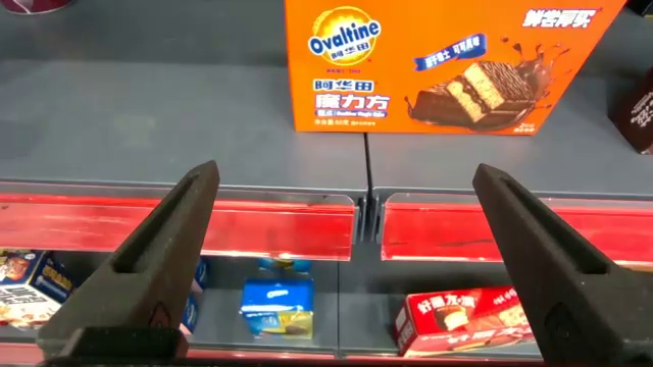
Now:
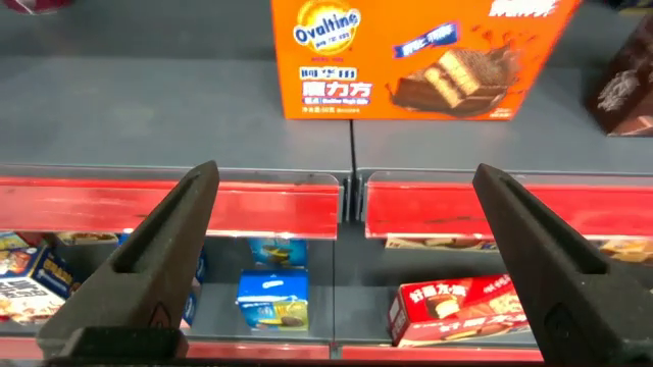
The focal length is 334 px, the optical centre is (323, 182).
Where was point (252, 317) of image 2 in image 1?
[256, 326]
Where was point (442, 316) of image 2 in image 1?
[450, 328]
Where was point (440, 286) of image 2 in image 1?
[448, 297]
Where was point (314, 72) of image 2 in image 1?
[329, 84]
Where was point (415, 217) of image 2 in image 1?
[434, 240]
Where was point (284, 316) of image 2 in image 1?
[288, 325]
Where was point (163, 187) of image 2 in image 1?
hidden
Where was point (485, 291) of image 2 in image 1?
[495, 302]
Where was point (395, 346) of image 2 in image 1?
[401, 355]
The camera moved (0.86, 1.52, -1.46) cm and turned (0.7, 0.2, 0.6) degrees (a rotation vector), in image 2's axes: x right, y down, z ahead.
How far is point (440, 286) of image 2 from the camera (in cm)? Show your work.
Match in image 1: (448, 297)
Lens distortion: small
Corrected for the turn = (448, 297) rotated by (-0.7, -0.2, -0.6) degrees = (448, 300)
Disparity in y = 300 - 286 = 14 px
Pixels from centre = 300 - 182 = 118 px
Depth = (focal length · move down - pixels from centre · move ahead) / disparity = (334 · 1.52 - 118 · (-1.46)) / 14 = (507.68 - (-172.28)) / 14 = 679.96 / 14 = 48.6 cm
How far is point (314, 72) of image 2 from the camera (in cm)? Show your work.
Match in image 1: (329, 84)
Lens distortion: small
Corrected for the turn = (329, 84) rotated by (-0.7, -0.2, -0.6) degrees = (327, 88)
Disparity in y = 88 - 72 = 16 px
Pixels from centre = 88 - 182 = -94 px
Depth = (focal length · move down - pixels from centre · move ahead) / disparity = (334 · 1.52 - (-94) · (-1.46)) / 16 = (507.68 - 137.24) / 16 = 370.44 / 16 = 23.2 cm
